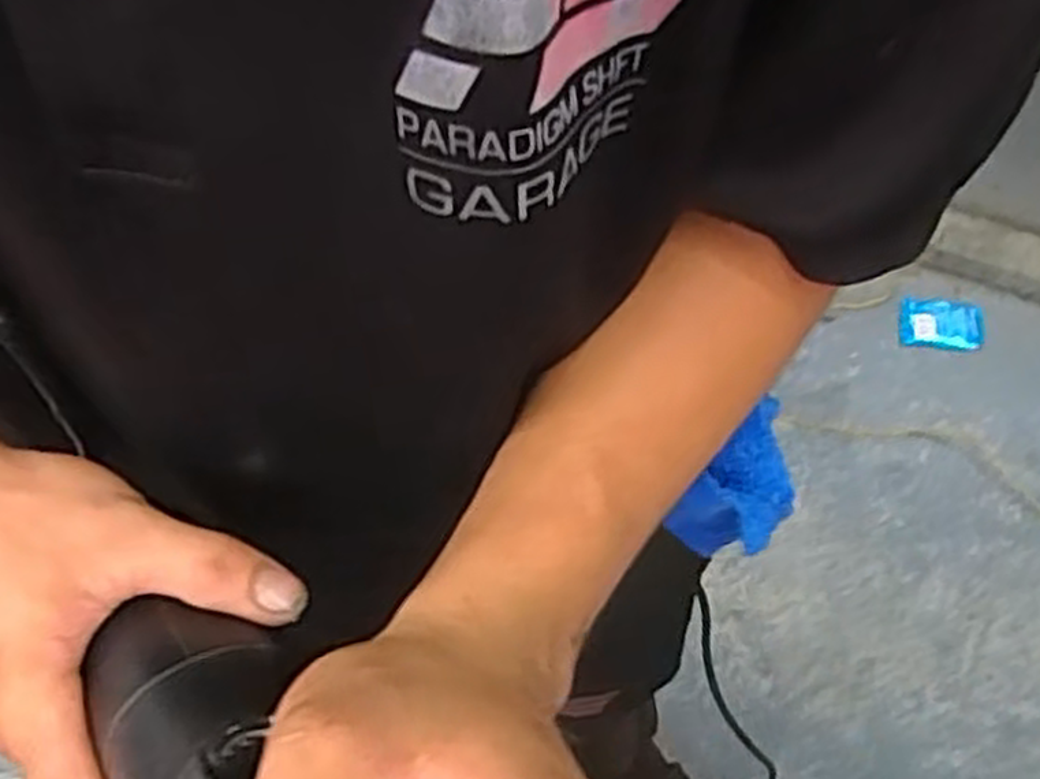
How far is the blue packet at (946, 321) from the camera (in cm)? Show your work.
Endpoints: (898, 321), (983, 329)
Actual size ≈ 12.7 cm
Apparent size = √((983 − 898)² + (329 − 321)²) = 85 px
Focal length ≈ 1060 px
Depth = focal length × actual size ÷ apparent size = 1060 × 12.7 ÷ 85 = 158.4 cm
